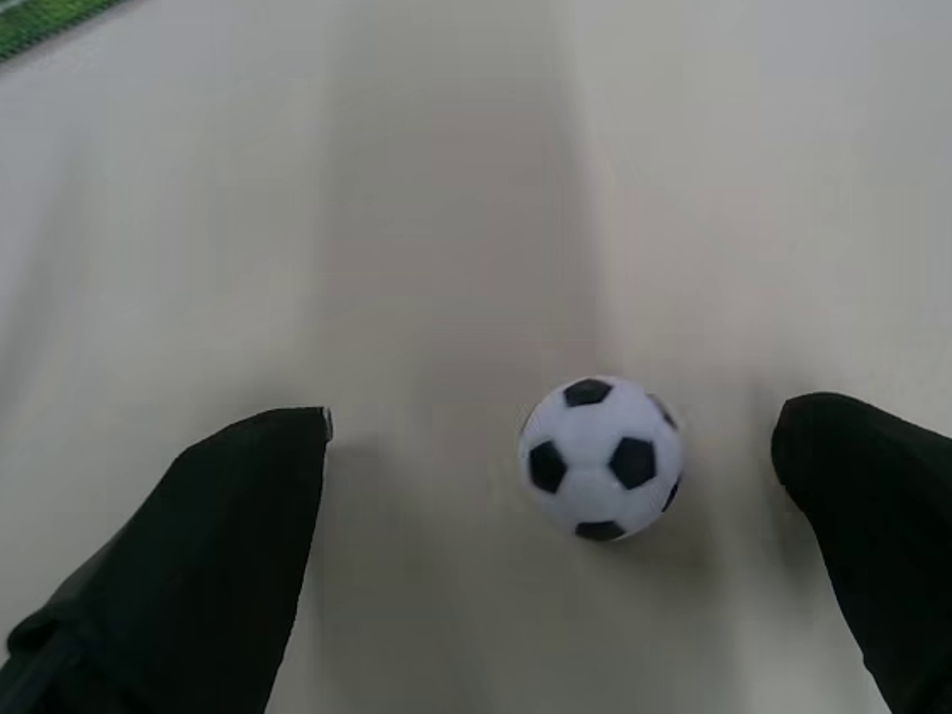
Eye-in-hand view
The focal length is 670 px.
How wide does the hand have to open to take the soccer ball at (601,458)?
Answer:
Approx. 2.3 cm
